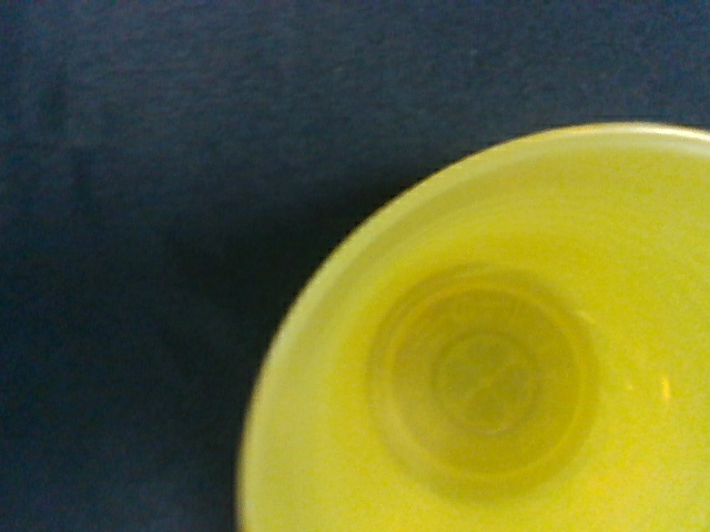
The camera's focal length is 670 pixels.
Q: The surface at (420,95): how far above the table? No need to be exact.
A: ~0mm
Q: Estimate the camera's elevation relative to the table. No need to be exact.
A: ~154mm
